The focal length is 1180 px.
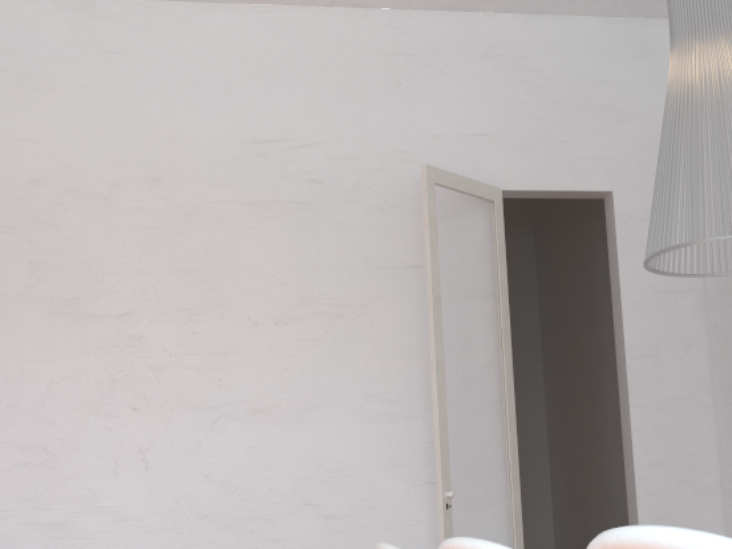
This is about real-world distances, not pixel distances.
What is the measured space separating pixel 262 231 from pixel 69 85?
854 mm

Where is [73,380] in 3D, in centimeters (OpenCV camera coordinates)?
(-99, 36, 405)

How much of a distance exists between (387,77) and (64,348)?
153 cm

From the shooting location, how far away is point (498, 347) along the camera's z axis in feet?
13.8

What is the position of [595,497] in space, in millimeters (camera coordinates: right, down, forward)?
(1124, 1091, 5662)

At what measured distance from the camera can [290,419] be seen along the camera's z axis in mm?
4113

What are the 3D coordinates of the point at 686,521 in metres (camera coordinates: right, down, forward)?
(1.17, 0.90, 4.21)

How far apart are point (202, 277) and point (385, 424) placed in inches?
32.7

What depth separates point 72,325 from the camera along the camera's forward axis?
4094mm

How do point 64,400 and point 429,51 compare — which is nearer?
point 64,400

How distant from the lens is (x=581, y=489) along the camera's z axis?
5.89 m

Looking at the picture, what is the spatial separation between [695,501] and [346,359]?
1387 millimetres

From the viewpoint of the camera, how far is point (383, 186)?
4.35 meters

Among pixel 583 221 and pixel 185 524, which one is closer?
pixel 185 524

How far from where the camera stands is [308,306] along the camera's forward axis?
166 inches

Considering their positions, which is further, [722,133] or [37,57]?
[37,57]

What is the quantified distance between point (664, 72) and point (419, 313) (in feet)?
4.58

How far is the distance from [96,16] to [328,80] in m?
0.86

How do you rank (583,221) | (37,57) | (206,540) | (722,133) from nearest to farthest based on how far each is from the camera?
(722,133), (206,540), (37,57), (583,221)

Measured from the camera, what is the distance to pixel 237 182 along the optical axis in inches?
169

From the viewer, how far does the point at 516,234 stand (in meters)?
6.73

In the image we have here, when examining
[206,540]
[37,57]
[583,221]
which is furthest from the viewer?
[583,221]

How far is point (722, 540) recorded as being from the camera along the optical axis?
0.76 meters
